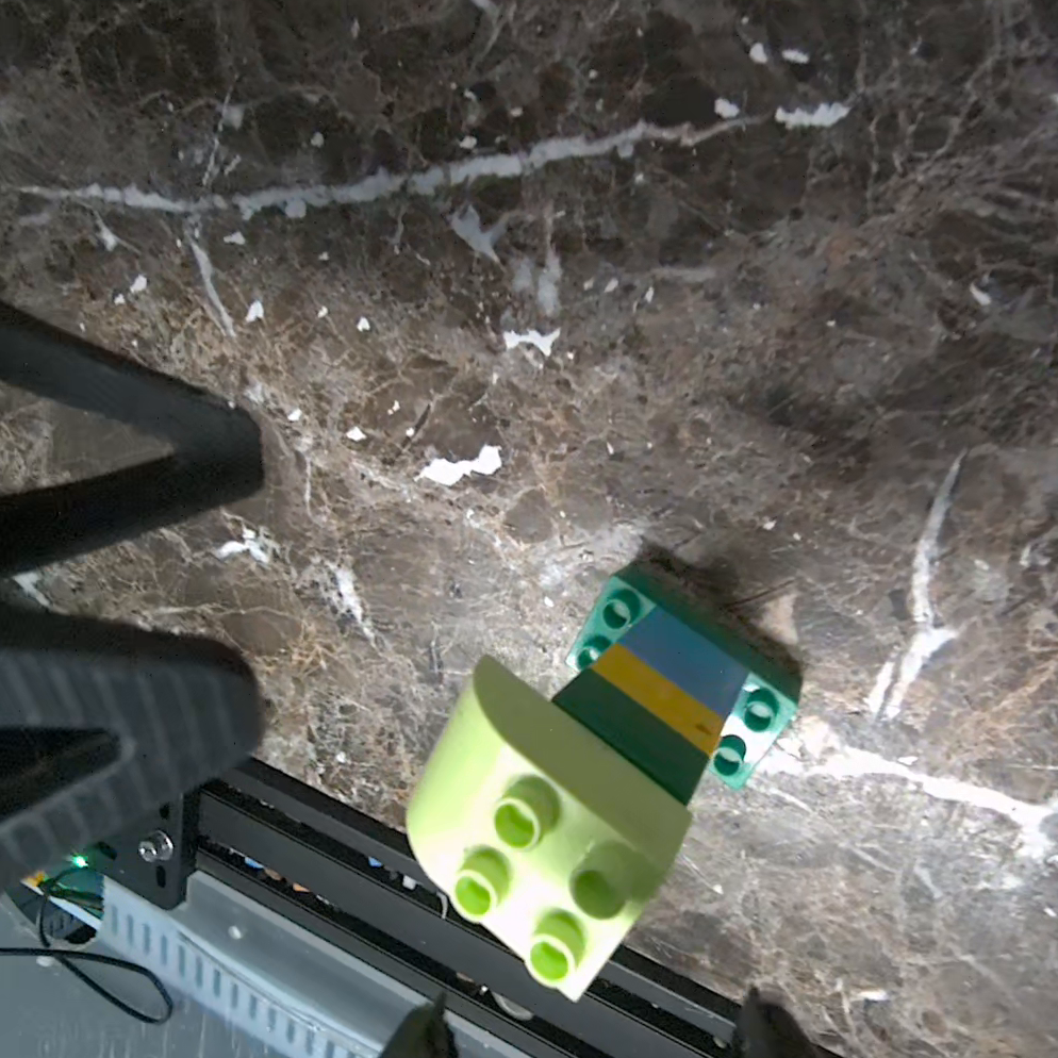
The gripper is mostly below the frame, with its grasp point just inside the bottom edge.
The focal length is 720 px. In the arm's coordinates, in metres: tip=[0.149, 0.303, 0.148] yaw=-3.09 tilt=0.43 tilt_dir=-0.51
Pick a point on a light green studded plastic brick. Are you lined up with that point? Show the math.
Light green studded plastic brick: at (545, 833)
Going straight down, the gripper lands at: (637, 940)
Error right in the image ≈ -0.015 m
Error up in the image ≈ 0.014 m
Image right, in the arm's axes = (cos(yaw), sin(yaw)) = (cos(-3.09), sin(-3.09)) = (-0.999, -0.052)
Image up, in the arm's axes = (-sin(yaw), cos(yaw)) = (0.052, -0.999)
Move = error right × image right + error up × image up = -0.015 × (-0.999, -0.052) + 0.014 × (0.052, -0.999) = (0.016, -0.013) m
Goal = tip + move = (0.149, 0.303) + (0.016, -0.013) = (0.165, 0.290) m
Distance to move = √(0.016² + (-0.013)²) = 0.021 m
Lined up (within 0.02 m)? 0.021 ≥ 0.02, so no
